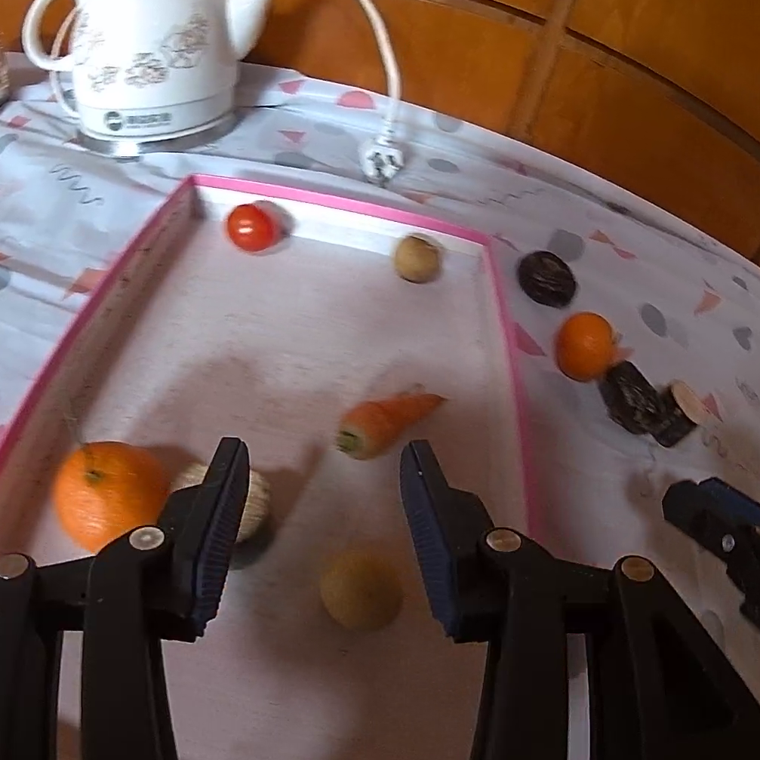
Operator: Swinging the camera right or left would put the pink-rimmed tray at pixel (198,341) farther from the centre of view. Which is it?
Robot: right
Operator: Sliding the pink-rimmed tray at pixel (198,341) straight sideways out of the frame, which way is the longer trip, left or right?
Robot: right
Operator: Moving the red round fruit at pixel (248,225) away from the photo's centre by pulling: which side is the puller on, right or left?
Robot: left
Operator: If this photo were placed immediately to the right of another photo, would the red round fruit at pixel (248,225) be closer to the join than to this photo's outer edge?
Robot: yes
